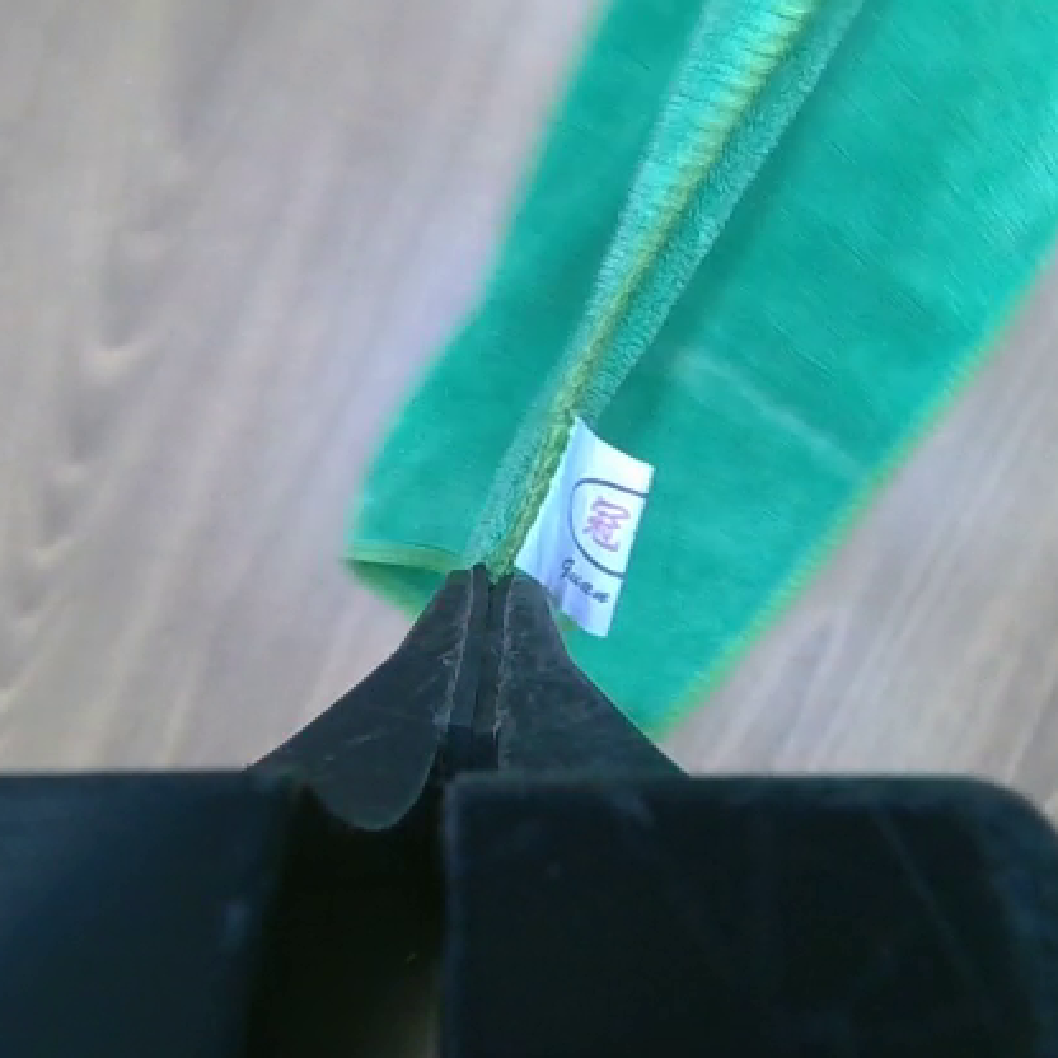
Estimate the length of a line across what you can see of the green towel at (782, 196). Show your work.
True span ≈ 12.4 cm
Opposite edges: (578, 74), (1002, 327)
Span in the image = √((1002 - 578)² + (327 - 74)²) = 494 px
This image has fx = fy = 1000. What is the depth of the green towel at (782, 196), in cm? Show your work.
Depth = focal length × true span / span in the image = 1000 × 12.4 / 494 = 25.1 cm
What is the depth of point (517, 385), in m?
0.265
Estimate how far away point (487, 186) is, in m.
0.257
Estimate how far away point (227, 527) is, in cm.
28.4
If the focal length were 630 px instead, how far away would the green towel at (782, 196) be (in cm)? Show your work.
Depth = focal length × true span / span in the image = 630 × 12.4 / 494 = 15.8 cm
